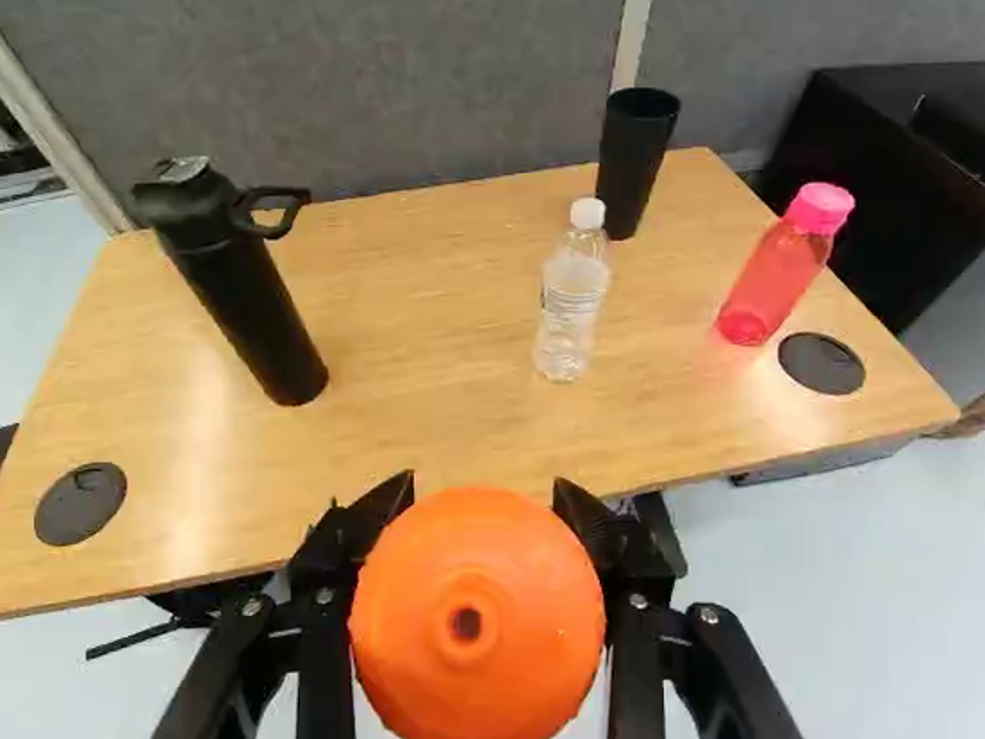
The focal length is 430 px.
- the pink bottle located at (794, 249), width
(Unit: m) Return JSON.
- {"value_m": 0.066}
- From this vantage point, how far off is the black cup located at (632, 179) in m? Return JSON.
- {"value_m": 0.562}
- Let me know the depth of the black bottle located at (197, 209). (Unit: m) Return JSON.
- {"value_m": 0.311}
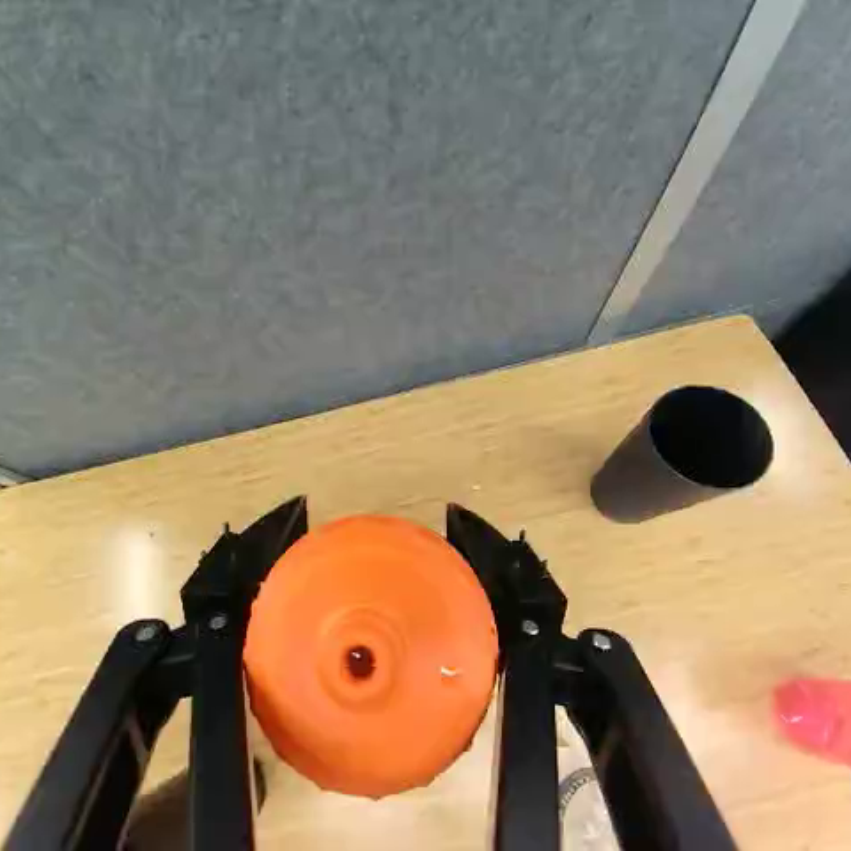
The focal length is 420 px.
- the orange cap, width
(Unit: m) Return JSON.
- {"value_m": 0.069}
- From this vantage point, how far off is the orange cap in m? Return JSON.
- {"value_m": 0.110}
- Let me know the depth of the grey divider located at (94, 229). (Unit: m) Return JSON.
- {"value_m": 0.319}
